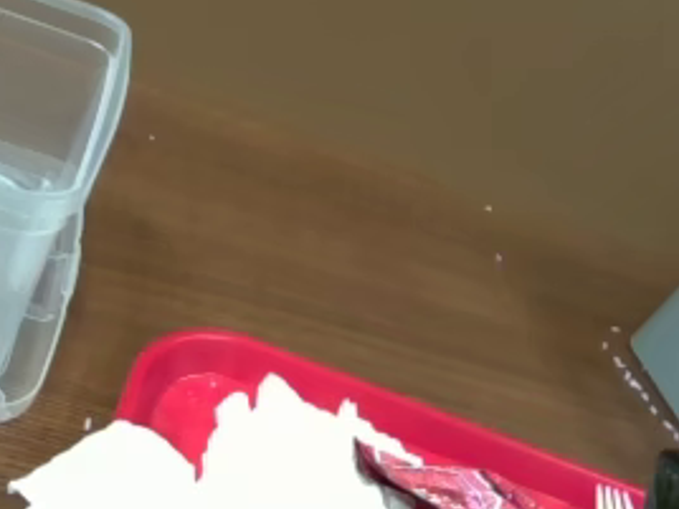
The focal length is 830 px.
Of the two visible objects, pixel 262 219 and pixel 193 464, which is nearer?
pixel 193 464

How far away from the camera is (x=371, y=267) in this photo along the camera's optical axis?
0.52m

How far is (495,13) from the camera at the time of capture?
60.3cm

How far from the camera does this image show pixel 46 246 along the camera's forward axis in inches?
10.60

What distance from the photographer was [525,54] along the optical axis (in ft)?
2.05

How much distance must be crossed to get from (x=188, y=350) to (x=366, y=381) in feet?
0.34

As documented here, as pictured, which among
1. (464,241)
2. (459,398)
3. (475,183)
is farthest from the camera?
(475,183)

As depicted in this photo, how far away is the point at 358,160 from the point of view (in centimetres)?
64.2

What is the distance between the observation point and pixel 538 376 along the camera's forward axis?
0.50 metres

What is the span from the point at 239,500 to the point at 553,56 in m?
0.44

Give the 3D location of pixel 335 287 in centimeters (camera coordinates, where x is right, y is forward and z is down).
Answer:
(-0.4, 48.0, 1.8)

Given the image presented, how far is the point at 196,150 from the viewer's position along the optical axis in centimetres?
54.0

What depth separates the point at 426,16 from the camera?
59.7 cm

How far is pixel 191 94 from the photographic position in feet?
1.99

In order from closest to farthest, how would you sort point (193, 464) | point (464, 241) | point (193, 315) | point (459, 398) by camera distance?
point (193, 464), point (193, 315), point (459, 398), point (464, 241)

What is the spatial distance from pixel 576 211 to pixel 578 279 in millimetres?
94

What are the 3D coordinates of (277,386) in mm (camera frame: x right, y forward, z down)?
(-29, 369, 58)

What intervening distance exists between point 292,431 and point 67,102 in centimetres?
20.6

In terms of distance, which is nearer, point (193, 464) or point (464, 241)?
point (193, 464)

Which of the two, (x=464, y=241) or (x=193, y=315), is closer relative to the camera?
(x=193, y=315)

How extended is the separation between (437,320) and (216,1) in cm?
27.1

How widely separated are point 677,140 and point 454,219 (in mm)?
202

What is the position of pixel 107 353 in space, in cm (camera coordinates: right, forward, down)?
(-10.2, 35.4, 4.3)
